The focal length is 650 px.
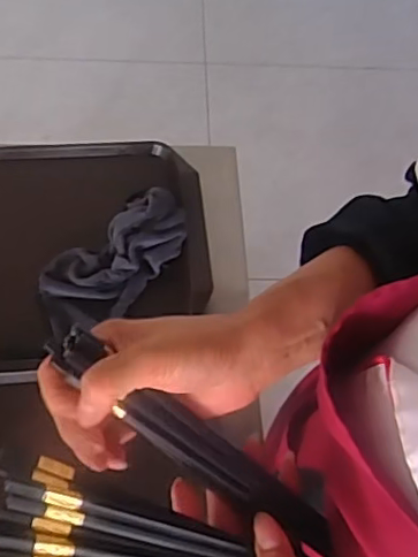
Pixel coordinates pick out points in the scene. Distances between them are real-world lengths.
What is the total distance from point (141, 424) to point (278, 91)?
72.97 inches

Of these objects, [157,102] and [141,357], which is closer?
[141,357]

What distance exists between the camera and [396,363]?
0.319 metres

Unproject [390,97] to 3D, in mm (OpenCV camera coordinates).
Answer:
(611, -609, 2136)

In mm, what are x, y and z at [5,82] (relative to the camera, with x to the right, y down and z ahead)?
(-609, -586, 1876)

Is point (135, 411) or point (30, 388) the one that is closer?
point (135, 411)

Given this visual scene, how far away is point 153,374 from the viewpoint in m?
0.355

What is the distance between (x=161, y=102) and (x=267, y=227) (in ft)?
1.829

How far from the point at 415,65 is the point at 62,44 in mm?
1234

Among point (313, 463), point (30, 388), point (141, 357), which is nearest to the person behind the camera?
point (141, 357)

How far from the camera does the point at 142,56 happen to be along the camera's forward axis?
6.733 feet

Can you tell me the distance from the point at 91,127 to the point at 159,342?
1.654 metres

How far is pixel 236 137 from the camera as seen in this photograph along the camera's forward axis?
1.927 m

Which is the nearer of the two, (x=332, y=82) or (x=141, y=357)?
(x=141, y=357)

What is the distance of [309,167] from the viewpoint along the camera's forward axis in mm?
1899

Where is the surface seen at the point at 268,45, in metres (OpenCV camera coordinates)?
(0.209, -0.812, 2.191)

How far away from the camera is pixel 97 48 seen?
79.83 inches

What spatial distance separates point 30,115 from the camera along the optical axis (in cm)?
187.5

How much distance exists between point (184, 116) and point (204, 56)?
0.282m

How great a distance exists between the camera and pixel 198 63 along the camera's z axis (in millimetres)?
2075

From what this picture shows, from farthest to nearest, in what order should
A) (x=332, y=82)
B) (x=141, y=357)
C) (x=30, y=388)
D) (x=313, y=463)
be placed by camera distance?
(x=332, y=82)
(x=30, y=388)
(x=313, y=463)
(x=141, y=357)

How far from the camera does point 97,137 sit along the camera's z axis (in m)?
1.906

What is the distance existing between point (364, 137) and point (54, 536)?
1849 millimetres
